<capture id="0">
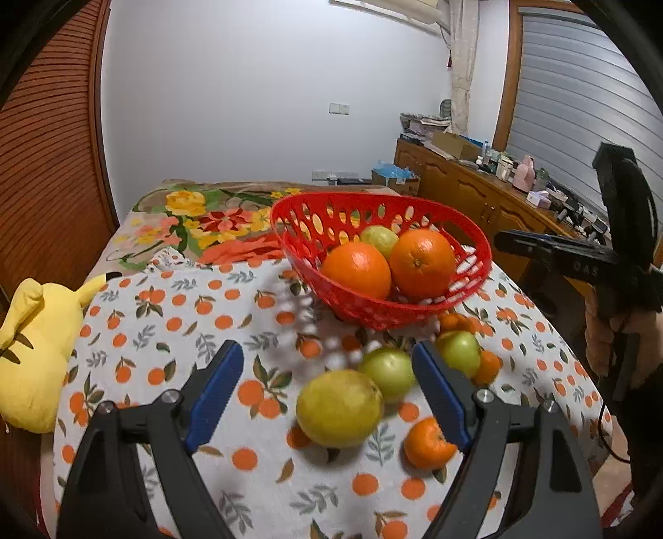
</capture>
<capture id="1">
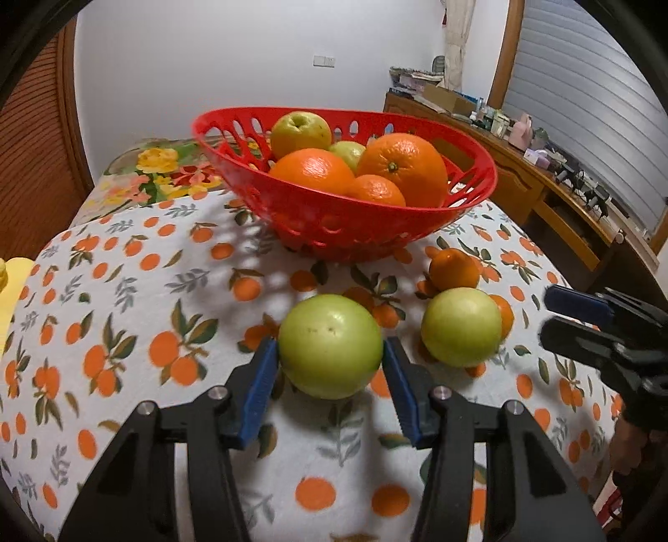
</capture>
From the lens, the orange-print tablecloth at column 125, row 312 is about 14.8 centimetres away.
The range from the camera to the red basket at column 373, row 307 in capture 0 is 19.0 centimetres.
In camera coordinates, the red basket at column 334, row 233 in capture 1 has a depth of 14.1 centimetres.
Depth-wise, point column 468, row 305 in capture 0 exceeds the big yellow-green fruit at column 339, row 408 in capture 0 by 17.7 centimetres.
